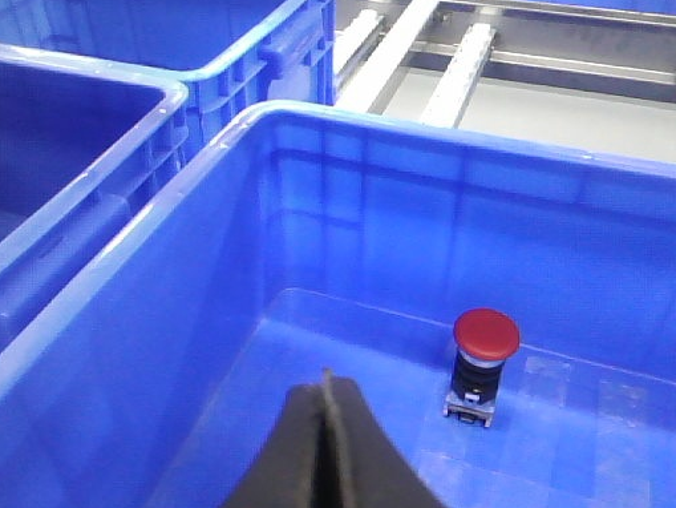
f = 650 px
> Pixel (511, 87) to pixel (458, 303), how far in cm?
I'd say 54.9 centimeters.
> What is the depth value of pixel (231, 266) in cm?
41.0 centimeters or so.
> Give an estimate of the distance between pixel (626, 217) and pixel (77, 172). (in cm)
It comes to 39.8 centimeters.
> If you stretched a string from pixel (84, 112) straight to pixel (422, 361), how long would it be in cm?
29.7 centimeters
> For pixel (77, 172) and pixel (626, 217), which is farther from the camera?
Farther: pixel (77, 172)
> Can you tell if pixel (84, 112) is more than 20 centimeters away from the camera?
Yes.
